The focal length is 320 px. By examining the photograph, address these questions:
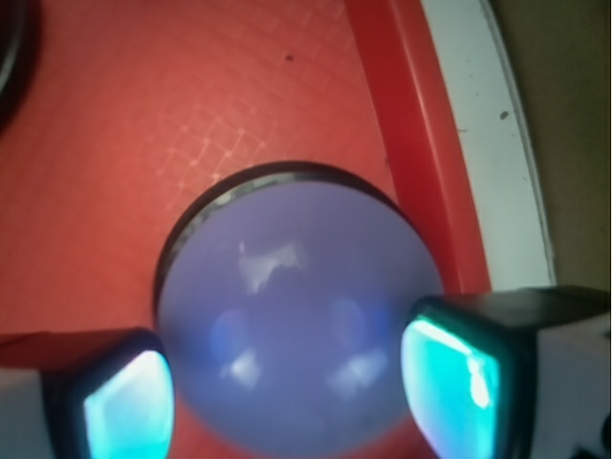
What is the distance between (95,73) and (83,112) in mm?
14

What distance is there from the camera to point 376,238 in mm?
75

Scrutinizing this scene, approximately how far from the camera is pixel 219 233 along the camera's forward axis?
0.236 ft

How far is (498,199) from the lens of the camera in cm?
12.1

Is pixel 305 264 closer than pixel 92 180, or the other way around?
pixel 305 264

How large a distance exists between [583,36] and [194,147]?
0.134m

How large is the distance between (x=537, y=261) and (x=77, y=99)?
0.608 feet

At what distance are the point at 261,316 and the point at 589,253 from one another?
0.408ft

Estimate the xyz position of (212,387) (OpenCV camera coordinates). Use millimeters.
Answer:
(-18, 36, 73)

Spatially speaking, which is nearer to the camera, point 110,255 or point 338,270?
point 338,270

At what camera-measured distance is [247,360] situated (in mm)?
72

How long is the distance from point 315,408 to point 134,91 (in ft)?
0.363

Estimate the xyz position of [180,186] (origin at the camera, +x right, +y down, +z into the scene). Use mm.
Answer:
(-37, -16, 106)

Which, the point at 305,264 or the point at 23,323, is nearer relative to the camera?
the point at 305,264

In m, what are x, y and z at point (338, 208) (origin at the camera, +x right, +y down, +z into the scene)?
(0.011, -0.006, 0.074)

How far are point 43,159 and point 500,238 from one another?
17.1cm

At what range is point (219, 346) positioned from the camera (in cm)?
7.2

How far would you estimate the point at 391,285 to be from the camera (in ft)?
0.246

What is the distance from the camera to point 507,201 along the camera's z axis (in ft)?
0.399

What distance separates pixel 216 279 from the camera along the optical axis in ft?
0.234

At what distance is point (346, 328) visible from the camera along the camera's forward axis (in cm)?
7.3
